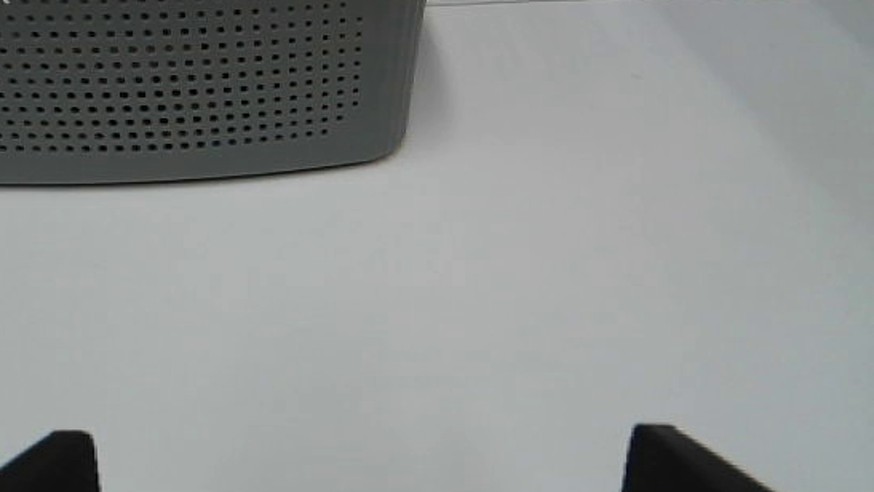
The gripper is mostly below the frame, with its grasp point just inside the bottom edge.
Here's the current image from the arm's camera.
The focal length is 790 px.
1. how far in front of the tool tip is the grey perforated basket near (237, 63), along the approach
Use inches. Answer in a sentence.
The forward offset of the grey perforated basket near (237, 63) from the gripper's fingertips along the approach axis is 15.1 inches.
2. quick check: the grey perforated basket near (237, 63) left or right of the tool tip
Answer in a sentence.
With the gripper as reference, the grey perforated basket near (237, 63) sits to the left.
